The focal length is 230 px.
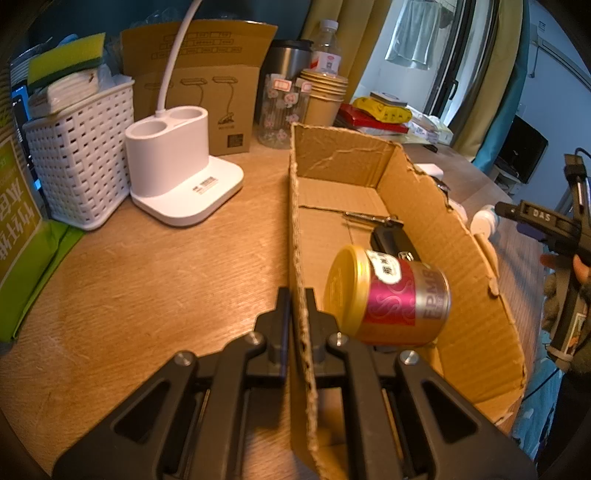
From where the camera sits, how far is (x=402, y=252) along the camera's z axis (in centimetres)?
17.0

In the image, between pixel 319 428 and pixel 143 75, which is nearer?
pixel 319 428

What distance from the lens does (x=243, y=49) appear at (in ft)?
0.568

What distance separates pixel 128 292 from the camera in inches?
4.93

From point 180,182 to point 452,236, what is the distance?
241 millimetres

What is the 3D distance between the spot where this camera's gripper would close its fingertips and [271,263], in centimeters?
4.5

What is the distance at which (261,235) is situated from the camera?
18.7cm

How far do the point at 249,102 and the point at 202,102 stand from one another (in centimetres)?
5.9

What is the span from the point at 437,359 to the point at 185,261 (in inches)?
8.00

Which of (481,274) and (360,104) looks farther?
(360,104)

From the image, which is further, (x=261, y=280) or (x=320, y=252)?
(x=320, y=252)

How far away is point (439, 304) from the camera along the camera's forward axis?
0.321 ft

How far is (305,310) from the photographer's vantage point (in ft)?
0.297

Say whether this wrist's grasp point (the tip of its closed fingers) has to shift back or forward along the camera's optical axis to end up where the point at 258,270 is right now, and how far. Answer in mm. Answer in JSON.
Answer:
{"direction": "forward", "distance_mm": 32}

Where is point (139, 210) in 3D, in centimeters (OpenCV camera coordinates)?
(-14.7, -2.6, 17.8)

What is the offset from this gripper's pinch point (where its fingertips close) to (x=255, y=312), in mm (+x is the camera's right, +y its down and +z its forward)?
(-25, 14, 9)

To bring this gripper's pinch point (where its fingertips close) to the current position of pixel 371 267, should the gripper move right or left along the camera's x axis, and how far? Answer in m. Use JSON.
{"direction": "right", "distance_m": 0.037}

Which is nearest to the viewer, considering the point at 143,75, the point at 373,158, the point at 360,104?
the point at 143,75

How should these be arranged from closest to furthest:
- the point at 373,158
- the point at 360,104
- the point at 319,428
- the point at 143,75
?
the point at 319,428 → the point at 143,75 → the point at 373,158 → the point at 360,104

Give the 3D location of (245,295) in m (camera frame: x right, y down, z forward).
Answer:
(-0.033, 0.039, 0.147)

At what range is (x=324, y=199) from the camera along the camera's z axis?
231 mm

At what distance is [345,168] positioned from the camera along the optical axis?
0.806ft

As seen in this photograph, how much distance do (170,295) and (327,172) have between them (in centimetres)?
20.3

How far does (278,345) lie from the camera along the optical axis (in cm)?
7.6

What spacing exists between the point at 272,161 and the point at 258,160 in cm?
1.9

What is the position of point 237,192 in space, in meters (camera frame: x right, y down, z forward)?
(-0.057, -0.046, 0.220)

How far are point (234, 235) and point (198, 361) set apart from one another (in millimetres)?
123
